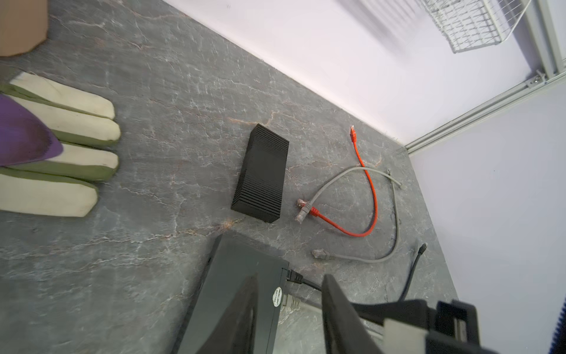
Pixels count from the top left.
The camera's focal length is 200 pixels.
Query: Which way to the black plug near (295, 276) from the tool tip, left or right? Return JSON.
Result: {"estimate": "right"}
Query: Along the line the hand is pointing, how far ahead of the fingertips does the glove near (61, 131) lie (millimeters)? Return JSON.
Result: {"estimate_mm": 139}
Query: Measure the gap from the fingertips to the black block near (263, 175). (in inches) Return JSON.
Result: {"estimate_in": 9}
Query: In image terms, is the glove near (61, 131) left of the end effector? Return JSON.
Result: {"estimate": true}
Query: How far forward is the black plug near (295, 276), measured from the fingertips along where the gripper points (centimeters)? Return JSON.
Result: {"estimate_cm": 13}
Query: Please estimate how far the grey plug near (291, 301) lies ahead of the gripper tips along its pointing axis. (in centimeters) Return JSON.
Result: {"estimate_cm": 11}
